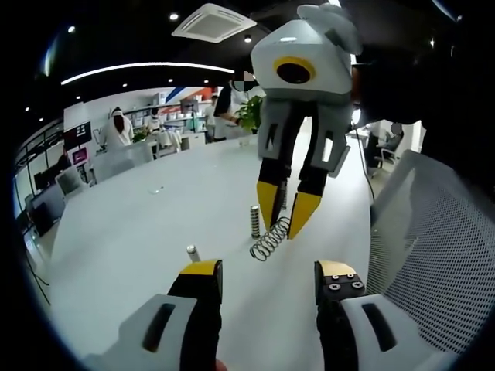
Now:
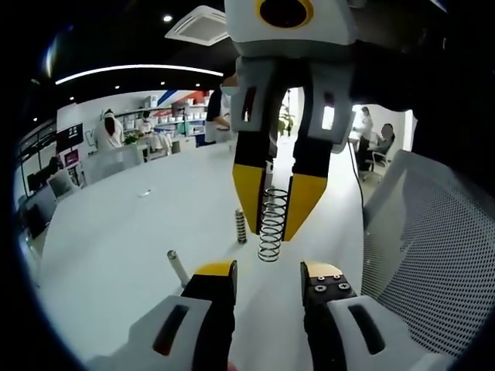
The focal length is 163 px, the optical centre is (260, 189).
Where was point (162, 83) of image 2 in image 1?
[170, 80]
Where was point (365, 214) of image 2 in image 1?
[372, 211]
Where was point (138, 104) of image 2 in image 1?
[147, 102]
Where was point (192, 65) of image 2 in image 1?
[200, 62]
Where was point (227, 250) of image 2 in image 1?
[240, 245]
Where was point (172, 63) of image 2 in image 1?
[180, 60]
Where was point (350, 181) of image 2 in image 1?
[359, 177]
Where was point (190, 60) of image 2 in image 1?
[198, 57]
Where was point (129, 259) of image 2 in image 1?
[144, 254]
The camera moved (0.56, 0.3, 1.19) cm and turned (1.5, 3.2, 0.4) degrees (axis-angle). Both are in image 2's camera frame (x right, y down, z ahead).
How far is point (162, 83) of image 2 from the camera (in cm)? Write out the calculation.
Match in image 1: (170, 80)
Lens distortion: too large to triangulate
Depth by eye ≈ 302.5 cm
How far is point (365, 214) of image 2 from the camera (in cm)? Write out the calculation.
Match in image 1: (372, 211)
Lens distortion: too large to triangulate
Depth by eye ≈ 31.9 cm
